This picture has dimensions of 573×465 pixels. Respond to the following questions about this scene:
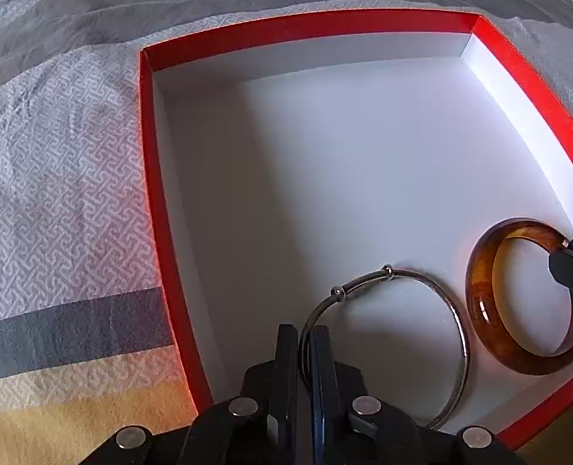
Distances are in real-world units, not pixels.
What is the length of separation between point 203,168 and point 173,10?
16.6 cm

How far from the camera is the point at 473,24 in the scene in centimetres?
18.0

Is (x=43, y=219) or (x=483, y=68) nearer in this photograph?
(x=43, y=219)

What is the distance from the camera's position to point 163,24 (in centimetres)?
21.6

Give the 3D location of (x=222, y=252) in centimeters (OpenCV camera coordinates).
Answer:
(-2.5, 0.8, 14.1)

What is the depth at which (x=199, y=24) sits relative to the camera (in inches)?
8.41

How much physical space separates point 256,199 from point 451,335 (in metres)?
0.099

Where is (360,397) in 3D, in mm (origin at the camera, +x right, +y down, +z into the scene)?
(17, 38, 76)

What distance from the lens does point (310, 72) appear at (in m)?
0.188

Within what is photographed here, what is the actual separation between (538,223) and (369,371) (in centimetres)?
11.1

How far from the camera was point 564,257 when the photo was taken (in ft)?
0.416

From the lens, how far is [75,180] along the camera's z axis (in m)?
0.150

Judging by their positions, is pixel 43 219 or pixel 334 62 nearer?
pixel 43 219

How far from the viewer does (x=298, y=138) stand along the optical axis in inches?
6.59

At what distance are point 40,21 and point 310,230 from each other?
0.323 m

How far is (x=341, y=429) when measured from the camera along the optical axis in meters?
0.069

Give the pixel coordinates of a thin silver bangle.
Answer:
(455,336)

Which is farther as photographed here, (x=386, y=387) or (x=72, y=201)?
(x=72, y=201)
